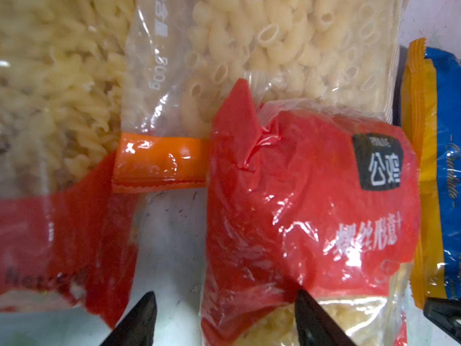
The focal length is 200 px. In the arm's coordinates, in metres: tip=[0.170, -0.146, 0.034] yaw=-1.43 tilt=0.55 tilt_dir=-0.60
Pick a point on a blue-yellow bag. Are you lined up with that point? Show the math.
Blue-yellow bag: at (458, 102)
Going straight down, the gripper lands at: (222, 300)
Gap right in the picture ≈ 0.196 m
Gap up in the picture ≈ 0.107 m
Picture right, in the arm's axes = (cos(yaw), sin(yaw)) = (cos(-1.43), sin(-1.43)) = (0.140, -0.990)
Picture up, in the arm's axes = (-sin(yaw), cos(yaw)) = (0.990, 0.140)
Move = gap right × picture right + gap up × picture up = 0.196 × (0.140, -0.990) + 0.107 × (0.990, 0.140) = (0.133, -0.179) m
New position = tip + move = (0.170, -0.146) + (0.133, -0.179) = (0.303, -0.325) m
Distance to move = √(0.133² + (-0.179)²) = 0.223 m
Lined up (within 0.02 m)? 0.223 ≥ 0.02, so no
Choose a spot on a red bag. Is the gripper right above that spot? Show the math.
Red bag: at (313, 202)
Going straight down, the gripper lands at: (222, 300)
Gap right in the picture ≈ 0.028 m
Gap up in the picture ≈ 0.045 m
Picture right, in the arm's axes = (cos(yaw), sin(yaw)) = (cos(-1.43), sin(-1.43)) = (0.140, -0.990)
Picture up, in the arm's axes = (-sin(yaw), cos(yaw)) = (0.990, 0.140)
Move = gap right × picture right + gap up × picture up = 0.028 × (0.140, -0.990) + 0.045 × (0.990, 0.140) = (0.048, -0.021) m
New position = tip + move = (0.170, -0.146) + (0.048, -0.021) = (0.218, -0.167) m
Distance to move = √(0.048² + (-0.021)²) = 0.052 m
Lined up (within 0.02 m)? 0.052 ≥ 0.02, so no
